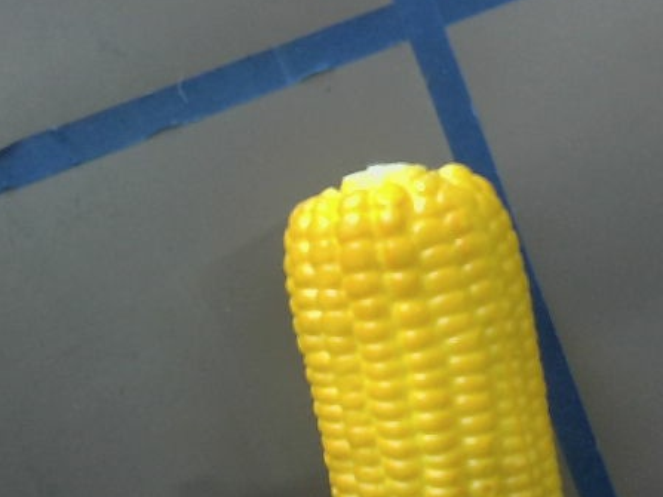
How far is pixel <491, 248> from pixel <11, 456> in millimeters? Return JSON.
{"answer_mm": 121}
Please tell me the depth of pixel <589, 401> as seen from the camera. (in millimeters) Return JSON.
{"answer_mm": 186}
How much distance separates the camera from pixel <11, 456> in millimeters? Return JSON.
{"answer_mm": 160}
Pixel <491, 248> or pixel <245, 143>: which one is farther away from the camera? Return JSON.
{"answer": "pixel <245, 143>"}
